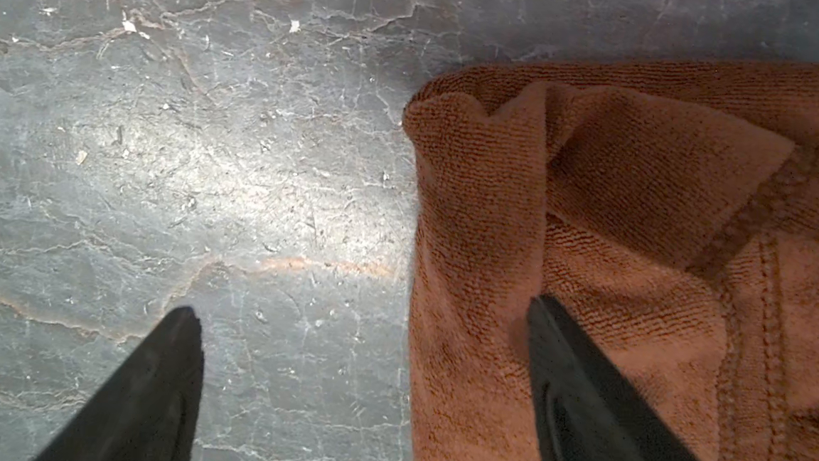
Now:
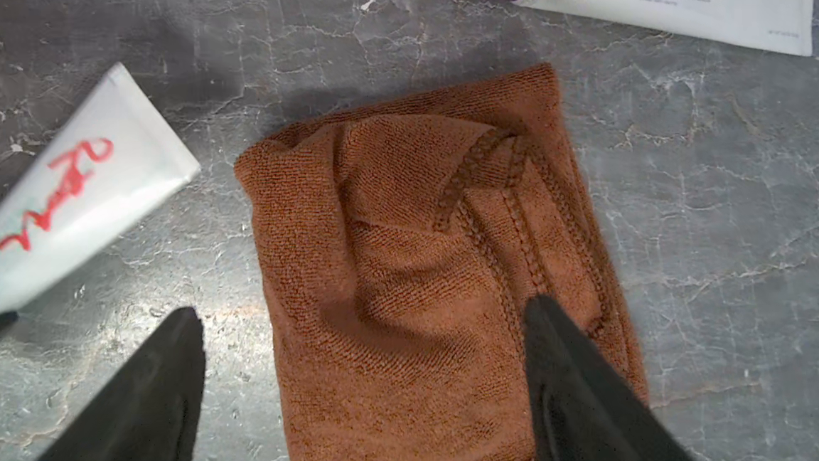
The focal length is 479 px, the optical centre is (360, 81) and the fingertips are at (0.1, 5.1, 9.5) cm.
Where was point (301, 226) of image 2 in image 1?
[502, 224]
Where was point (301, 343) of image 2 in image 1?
[478, 368]
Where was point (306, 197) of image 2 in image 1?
[513, 186]
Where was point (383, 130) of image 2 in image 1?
[623, 111]
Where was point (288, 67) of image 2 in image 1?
out of view
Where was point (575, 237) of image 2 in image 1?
out of view
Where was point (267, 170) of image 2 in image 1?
[466, 139]
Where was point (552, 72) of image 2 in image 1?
out of view
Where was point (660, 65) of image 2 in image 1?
out of view
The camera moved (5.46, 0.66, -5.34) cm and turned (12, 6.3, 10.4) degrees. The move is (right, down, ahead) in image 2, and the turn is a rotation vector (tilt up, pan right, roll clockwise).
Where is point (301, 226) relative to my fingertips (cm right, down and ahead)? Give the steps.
Match in image 1: (502, 224)
Lens distortion: small
With the camera's turn undone = (502, 224) rotated by (-12, -6.3, -10.4) degrees = (489, 309)
Disparity in x = 489 - 301 = 188 px
Pixels from centre = 489 - 360 = 129 px
Depth = (focal length * move right - pixels from centre * move ahead) / disparity = (479 * 5.46 - 129 * (-5.34)) / 188 = (2615.34 - (-688.86)) / 188 = 3304.2 / 188 = 17.6 cm
Right of the camera: about -2.1 cm
Down from the camera: about 5.0 cm
From the fingertips = (right, down, depth) - fingertips = (-2.1, 5.0, 17.6) - (0.1, 5.1, 9.5) = (-2.2, -0.1, 8.1) cm
Between the fingers? no
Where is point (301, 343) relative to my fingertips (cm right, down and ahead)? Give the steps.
Match in image 1: (478, 368)
Lens distortion: small
With the camera's turn undone = (478, 368) rotated by (-12, -6.3, -10.4) degrees = (503, 487)
Disparity in x = 503 - 301 = 202 px
Pixels from centre = 503 - 360 = 143 px
Depth = (focal length * move right - pixels from centre * move ahead) / disparity = (479 * 5.46 - 143 * (-5.34)) / 202 = (2615.34 - (-763.62)) / 202 = 3378.96 / 202 = 16.7 cm
Right of the camera: about -2.0 cm
Down from the camera: about 8.5 cm
From the fingertips = (right, down, depth) - fingertips = (-2.0, 8.5, 16.7) - (0.1, 5.1, 9.5) = (-2.1, 3.4, 7.2) cm
Between the fingers? no
